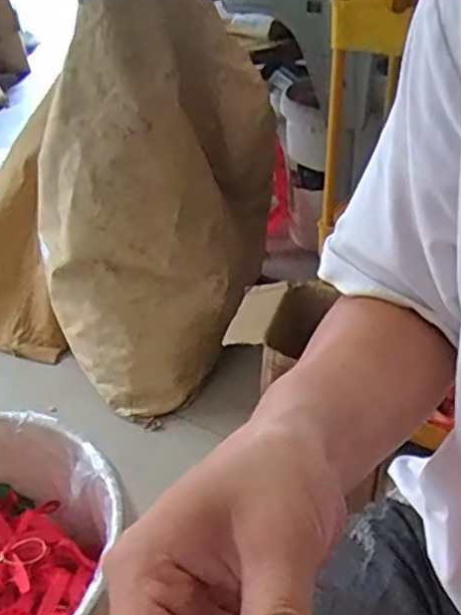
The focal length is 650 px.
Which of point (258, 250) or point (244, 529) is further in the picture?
point (258, 250)

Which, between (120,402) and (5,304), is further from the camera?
(5,304)

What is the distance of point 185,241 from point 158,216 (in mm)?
57

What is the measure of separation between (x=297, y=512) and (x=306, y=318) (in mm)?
537

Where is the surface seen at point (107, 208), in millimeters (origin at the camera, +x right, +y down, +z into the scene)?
(-186, -148, 984)

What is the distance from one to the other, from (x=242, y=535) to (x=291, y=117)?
1.39m

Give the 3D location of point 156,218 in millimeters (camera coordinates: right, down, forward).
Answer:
(-113, -135, 999)

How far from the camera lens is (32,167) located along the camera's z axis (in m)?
1.26

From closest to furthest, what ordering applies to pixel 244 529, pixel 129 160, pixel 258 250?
pixel 244 529, pixel 129 160, pixel 258 250

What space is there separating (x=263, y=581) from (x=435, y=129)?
0.642ft

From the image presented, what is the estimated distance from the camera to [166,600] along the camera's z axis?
17.3 centimetres

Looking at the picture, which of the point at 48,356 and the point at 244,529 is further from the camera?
the point at 48,356

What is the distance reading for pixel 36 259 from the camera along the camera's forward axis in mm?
1246

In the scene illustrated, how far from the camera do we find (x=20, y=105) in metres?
2.69

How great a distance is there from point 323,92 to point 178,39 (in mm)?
263

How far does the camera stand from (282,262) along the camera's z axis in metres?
1.44

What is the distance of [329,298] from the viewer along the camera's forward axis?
29.00 inches

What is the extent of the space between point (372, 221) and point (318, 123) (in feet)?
3.58

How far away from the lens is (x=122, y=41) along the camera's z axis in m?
0.90

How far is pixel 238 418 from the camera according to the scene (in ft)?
3.58

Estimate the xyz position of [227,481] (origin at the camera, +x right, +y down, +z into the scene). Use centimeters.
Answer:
(-0.1, 5.4, 19.8)

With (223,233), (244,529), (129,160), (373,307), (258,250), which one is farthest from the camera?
(258,250)

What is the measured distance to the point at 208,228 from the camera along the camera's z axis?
3.431ft
